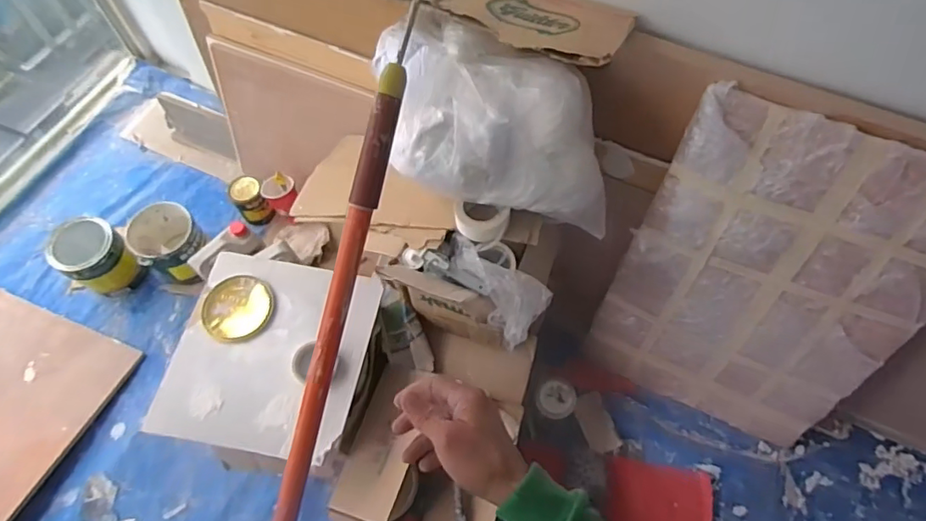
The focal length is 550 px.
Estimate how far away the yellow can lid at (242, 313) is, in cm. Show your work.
Edges: (201, 308), (274, 308)
Real size ≈ 16.4 cm
Size in the image = 274 - 201 = 73 px
Distance from the camera = focal length · real size / size in the image = 550 · 16.4 / 73 = 123.6 cm
